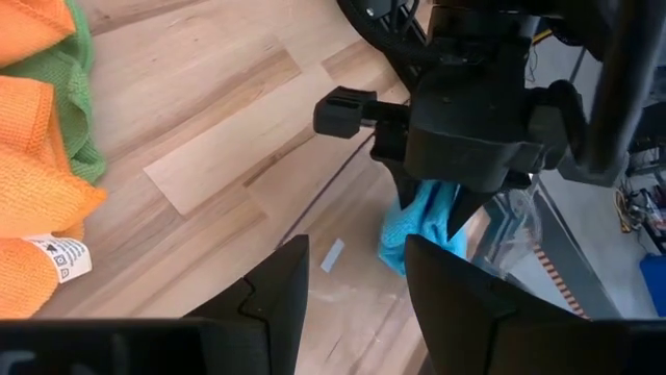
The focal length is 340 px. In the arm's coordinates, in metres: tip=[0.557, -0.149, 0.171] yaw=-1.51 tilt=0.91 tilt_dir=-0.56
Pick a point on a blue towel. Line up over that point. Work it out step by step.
Blue towel: at (421, 219)
Going straight down, the gripper lands at: (200, 280)
Gap right in the image ≈ 0.130 m
Gap up in the image ≈ 0.045 m
Image right, in the arm's axes = (cos(yaw), sin(yaw)) = (cos(-1.51), sin(-1.51)) = (0.061, -0.998)
Image up, in the arm's axes = (-sin(yaw), cos(yaw)) = (0.998, 0.061)
Move = gap right × image right + gap up × image up = 0.130 × (0.061, -0.998) + 0.045 × (0.998, 0.061) = (0.053, -0.127) m
Goal = tip + move = (0.557, -0.149) + (0.053, -0.127) = (0.610, -0.276) m
Length of the move = √(0.053² + (-0.127)²) = 0.138 m
Already lined up (within 0.02 m)? 0.138 ≥ 0.02, so no
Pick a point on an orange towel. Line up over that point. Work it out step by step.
Orange towel: at (49, 198)
Going straight down, the gripper lands at: (200, 280)
Gap right in the image ≈ -0.088 m
Gap up in the image ≈ 0.028 m
Image right, in the arm's axes = (cos(yaw), sin(yaw)) = (cos(-1.51), sin(-1.51)) = (0.061, -0.998)
Image up, in the arm's axes = (-sin(yaw), cos(yaw)) = (0.998, 0.061)
Move = gap right × image right + gap up × image up = -0.088 × (0.061, -0.998) + 0.028 × (0.998, 0.061) = (0.023, 0.090) m
Goal = tip + move = (0.557, -0.149) + (0.023, 0.090) = (0.580, -0.059) m
Length of the move = √(0.023² + 0.090²) = 0.093 m
Already lined up (within 0.02 m)? 0.093 ≥ 0.02, so no
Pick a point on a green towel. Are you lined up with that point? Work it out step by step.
Green towel: at (58, 67)
Going straight down, the gripper lands at: (200, 280)
Gap right in the image ≈ -0.106 m
Gap up in the image ≈ 0.121 m
Image right, in the arm's axes = (cos(yaw), sin(yaw)) = (cos(-1.51), sin(-1.51)) = (0.061, -0.998)
Image up, in the arm's axes = (-sin(yaw), cos(yaw)) = (0.998, 0.061)
Move = gap right × image right + gap up × image up = -0.106 × (0.061, -0.998) + 0.121 × (0.998, 0.061) = (0.114, 0.113) m
Goal = tip + move = (0.557, -0.149) + (0.114, 0.113) = (0.671, -0.036) m
Length of the move = √(0.114² + 0.113²) = 0.161 m
Lined up (within 0.02 m)? 0.161 ≥ 0.02, so no
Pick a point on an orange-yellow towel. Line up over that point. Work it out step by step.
Orange-yellow towel: at (35, 20)
Going straight down, the gripper lands at: (200, 280)
Gap right in the image ≈ -0.118 m
Gap up in the image ≈ 0.132 m
Image right, in the arm's axes = (cos(yaw), sin(yaw)) = (cos(-1.51), sin(-1.51)) = (0.061, -0.998)
Image up, in the arm's axes = (-sin(yaw), cos(yaw)) = (0.998, 0.061)
Move = gap right × image right + gap up × image up = -0.118 × (0.061, -0.998) + 0.132 × (0.998, 0.061) = (0.125, 0.126) m
Goal = tip + move = (0.557, -0.149) + (0.125, 0.126) = (0.682, -0.023) m
Length of the move = √(0.125² + 0.126²) = 0.177 m
Already lined up (within 0.02 m)? 0.177 ≥ 0.02, so no
